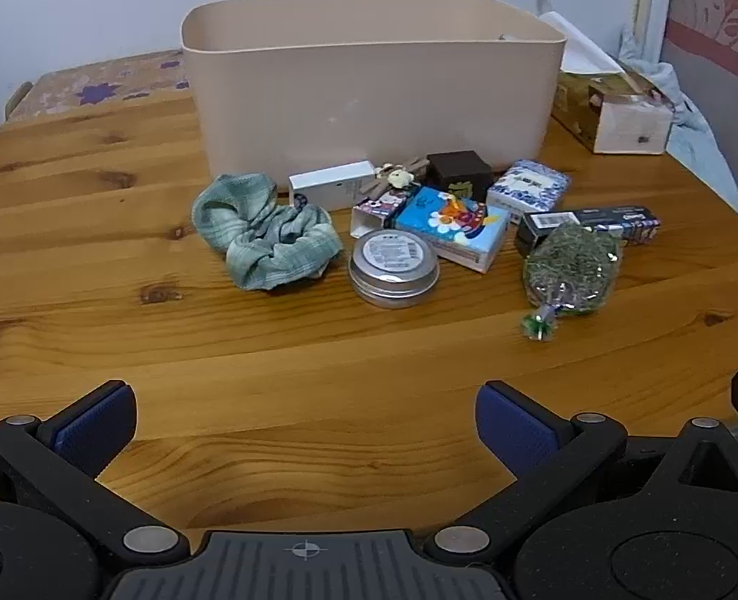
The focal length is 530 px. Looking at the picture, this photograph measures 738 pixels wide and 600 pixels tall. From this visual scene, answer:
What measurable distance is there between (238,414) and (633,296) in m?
0.25

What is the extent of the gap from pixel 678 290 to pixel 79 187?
0.48 metres

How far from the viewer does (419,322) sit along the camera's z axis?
0.30 m

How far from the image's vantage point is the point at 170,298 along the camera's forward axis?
11.92 inches

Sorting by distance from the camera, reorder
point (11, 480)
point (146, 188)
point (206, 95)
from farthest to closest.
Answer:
point (146, 188), point (206, 95), point (11, 480)

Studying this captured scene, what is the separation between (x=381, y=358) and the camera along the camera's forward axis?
10.90 inches

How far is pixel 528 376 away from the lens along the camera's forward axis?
26.9 cm

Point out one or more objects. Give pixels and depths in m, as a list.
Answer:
- black cube [459,172]: 0.362 m
- beige bin [373,87]: 0.327 m
- wooden table [97,320]: 0.284 m
- white box [330,185]: 0.351 m
- green scrunchie [267,239]: 0.323 m
- round tin [394,267]: 0.299 m

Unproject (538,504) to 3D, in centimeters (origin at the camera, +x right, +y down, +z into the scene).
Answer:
(2.6, 3.1, 7.3)

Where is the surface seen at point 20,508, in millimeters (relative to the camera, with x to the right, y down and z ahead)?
(-48, 31, 59)

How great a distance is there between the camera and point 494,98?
356 mm

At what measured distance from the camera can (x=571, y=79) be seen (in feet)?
1.52

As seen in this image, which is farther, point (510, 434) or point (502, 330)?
point (502, 330)

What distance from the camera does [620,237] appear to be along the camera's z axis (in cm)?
34.4

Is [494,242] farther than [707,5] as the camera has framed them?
No

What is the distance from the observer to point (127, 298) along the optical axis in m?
0.30

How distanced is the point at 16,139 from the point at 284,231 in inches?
15.69

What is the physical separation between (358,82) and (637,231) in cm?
22.2
